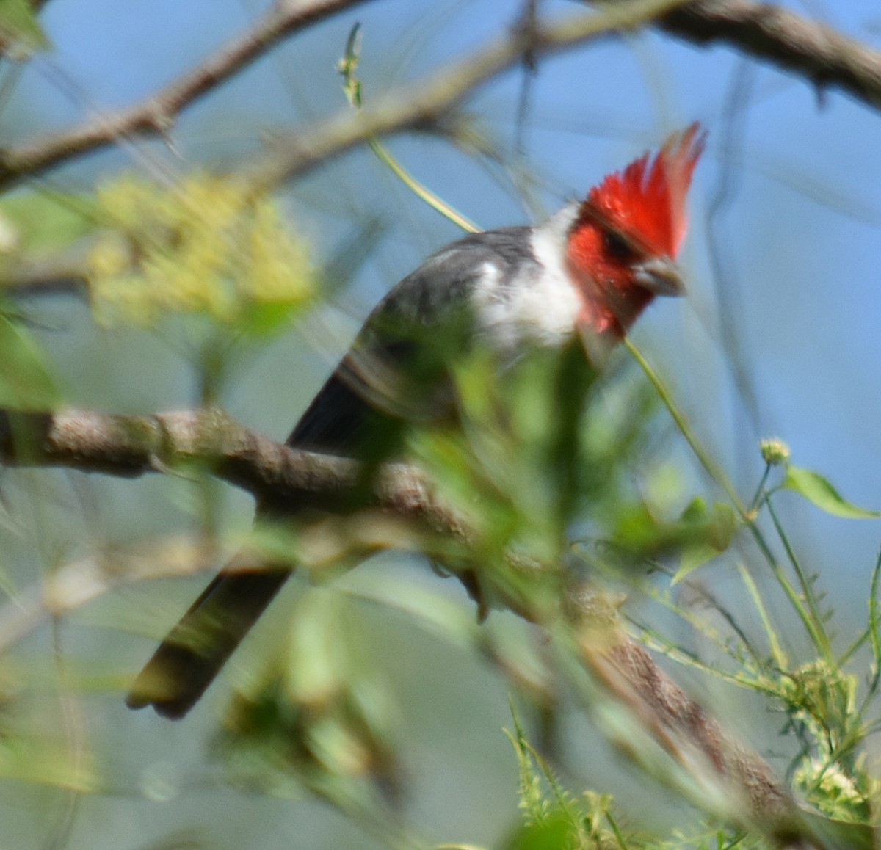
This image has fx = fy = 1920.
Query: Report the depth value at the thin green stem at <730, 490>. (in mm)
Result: ~451 millimeters.
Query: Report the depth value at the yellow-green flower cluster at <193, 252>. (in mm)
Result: ~391 millimeters.
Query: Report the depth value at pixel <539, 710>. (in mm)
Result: ~390 millimeters.
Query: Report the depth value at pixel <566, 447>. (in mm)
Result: ~389 millimeters.
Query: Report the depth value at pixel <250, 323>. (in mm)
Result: ~381 millimeters.
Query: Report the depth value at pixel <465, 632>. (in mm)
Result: ~388 millimeters.
